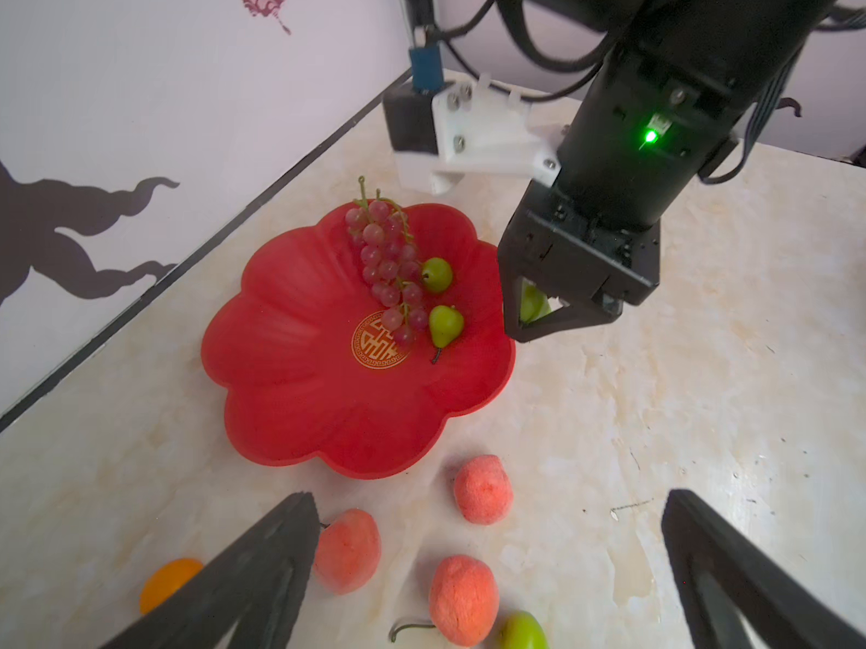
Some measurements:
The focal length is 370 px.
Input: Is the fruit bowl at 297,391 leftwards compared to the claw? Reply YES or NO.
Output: YES.
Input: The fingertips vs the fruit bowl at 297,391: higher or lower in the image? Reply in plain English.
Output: In the image, the fingertips appear lower than the fruit bowl at 297,391.
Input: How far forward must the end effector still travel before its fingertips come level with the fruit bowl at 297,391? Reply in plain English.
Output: Looking down the gripper's axis, the fingertips are behind the fruit bowl at 297,391 by 180mm.
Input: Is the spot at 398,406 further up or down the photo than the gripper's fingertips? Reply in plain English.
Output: The spot at 398,406 is further up in the photo.
